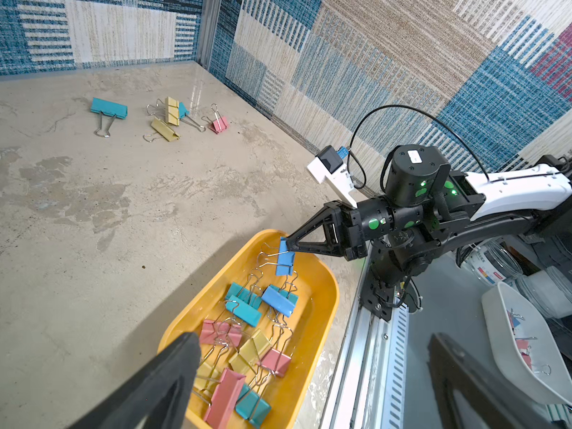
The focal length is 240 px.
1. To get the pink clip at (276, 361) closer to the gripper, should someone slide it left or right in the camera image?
Right
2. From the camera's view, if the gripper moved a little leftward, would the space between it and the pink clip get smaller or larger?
Smaller
